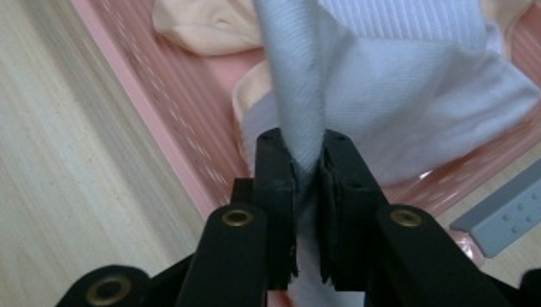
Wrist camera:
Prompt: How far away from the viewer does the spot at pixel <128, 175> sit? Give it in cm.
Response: Approximately 20.3 cm

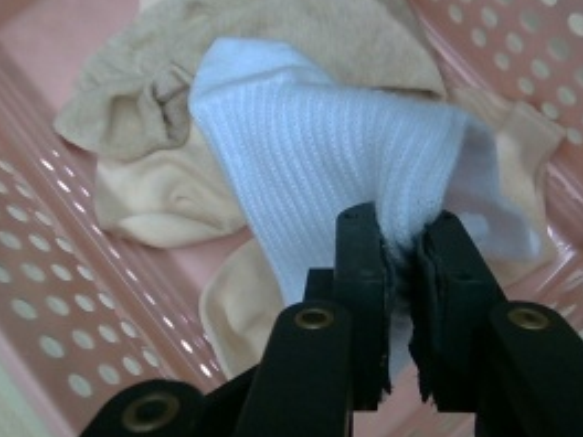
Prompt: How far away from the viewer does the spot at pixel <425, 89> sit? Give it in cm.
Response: Approximately 20.3 cm

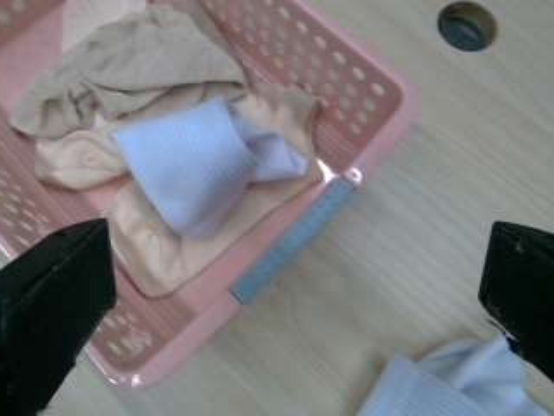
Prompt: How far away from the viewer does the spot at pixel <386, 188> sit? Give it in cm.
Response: Approximately 27.8 cm

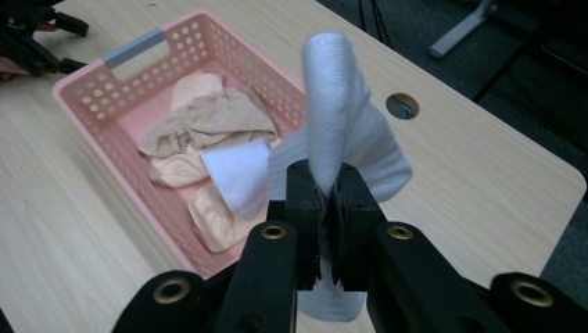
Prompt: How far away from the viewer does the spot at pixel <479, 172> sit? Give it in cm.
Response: Approximately 39.7 cm

